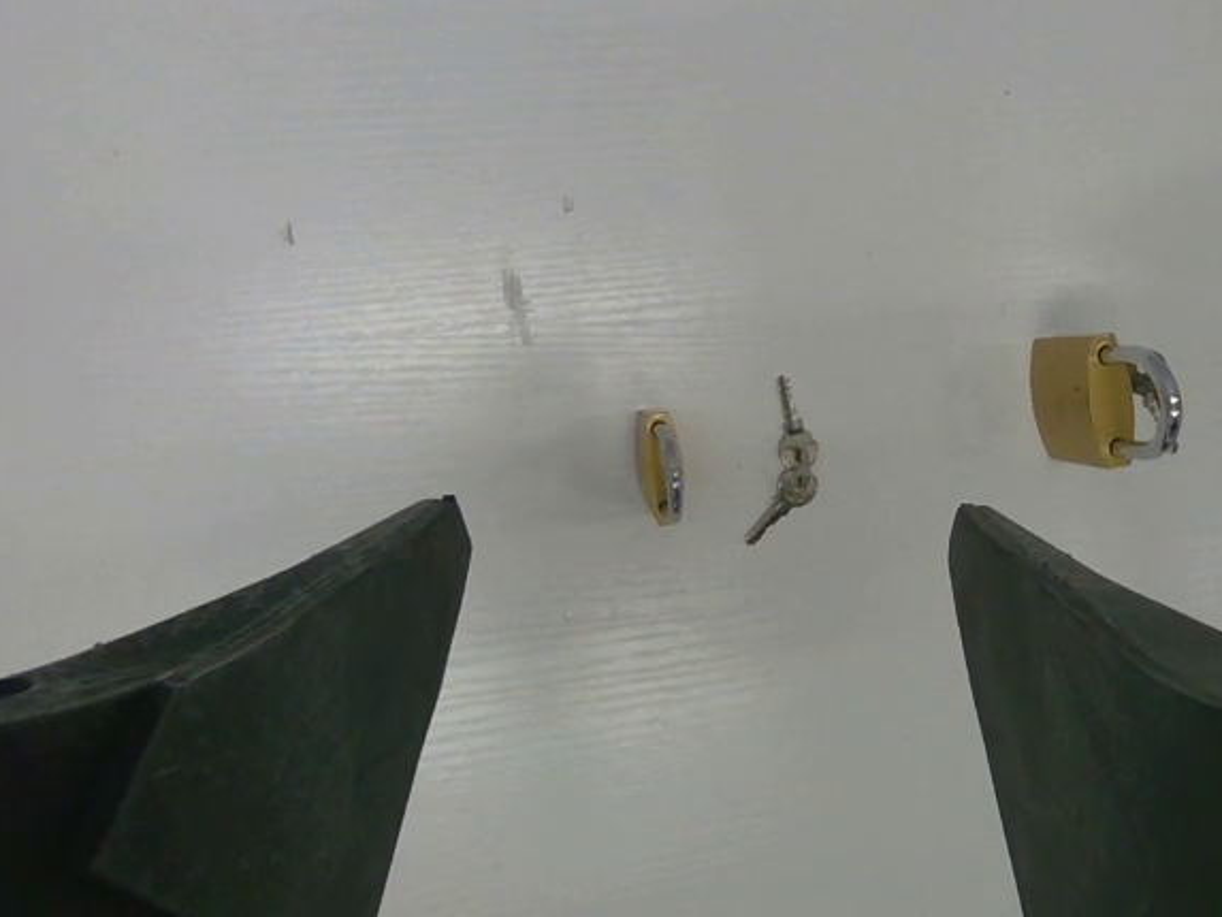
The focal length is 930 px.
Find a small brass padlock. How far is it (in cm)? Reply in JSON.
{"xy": [662, 453], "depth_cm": 29.9}
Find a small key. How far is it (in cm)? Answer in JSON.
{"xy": [798, 485], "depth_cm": 34.0}
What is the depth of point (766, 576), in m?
0.341
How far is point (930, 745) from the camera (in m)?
0.359
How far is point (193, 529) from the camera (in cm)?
30.1
